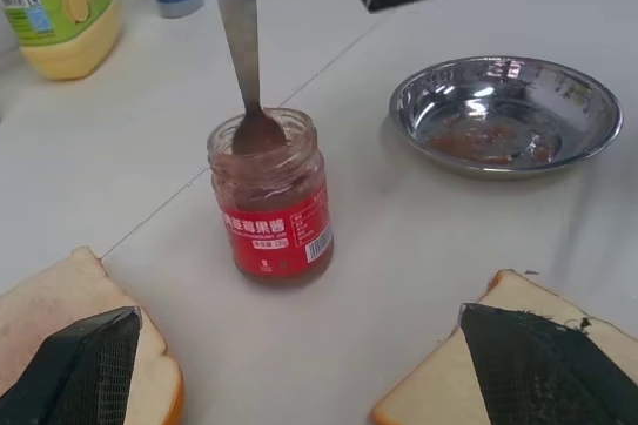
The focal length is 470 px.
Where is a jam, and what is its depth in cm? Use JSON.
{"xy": [274, 198], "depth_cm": 20.8}
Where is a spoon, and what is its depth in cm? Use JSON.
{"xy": [242, 82], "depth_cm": 18.8}
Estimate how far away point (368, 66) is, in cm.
42.1
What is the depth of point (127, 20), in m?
0.594
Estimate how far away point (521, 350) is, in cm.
7.9
